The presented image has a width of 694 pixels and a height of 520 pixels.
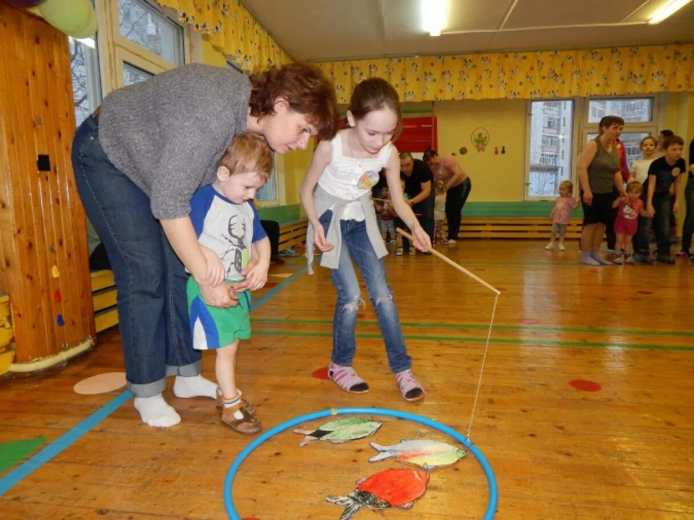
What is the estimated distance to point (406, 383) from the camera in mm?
1862

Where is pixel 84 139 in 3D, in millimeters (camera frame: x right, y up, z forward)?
(-781, 359, 1450)

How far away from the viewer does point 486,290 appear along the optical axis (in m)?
3.80

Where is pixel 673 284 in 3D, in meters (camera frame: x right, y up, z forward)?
(2.63, -0.20, 3.93)

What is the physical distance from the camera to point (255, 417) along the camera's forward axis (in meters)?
1.71

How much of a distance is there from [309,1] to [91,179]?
4423 mm

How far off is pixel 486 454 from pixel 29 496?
49.4 inches

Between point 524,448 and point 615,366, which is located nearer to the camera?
point 524,448

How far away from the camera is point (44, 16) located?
2.08m

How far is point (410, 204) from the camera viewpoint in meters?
5.33

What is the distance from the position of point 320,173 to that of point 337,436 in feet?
3.04

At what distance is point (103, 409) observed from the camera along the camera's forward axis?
1.79m

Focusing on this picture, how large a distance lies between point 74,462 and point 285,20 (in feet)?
17.9

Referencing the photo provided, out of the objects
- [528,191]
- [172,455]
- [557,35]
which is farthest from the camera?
[528,191]

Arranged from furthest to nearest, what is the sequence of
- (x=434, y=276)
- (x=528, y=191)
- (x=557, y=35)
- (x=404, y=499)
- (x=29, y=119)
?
(x=528, y=191) → (x=557, y=35) → (x=434, y=276) → (x=29, y=119) → (x=404, y=499)

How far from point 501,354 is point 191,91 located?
6.01 ft

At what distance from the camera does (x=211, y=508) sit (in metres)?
1.22

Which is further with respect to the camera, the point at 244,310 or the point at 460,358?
the point at 460,358

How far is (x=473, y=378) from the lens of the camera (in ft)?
6.72

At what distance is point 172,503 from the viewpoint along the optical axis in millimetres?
1239

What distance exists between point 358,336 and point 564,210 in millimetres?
4638

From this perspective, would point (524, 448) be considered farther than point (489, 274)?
No

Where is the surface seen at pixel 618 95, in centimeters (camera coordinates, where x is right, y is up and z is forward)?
(419, 253, 752)
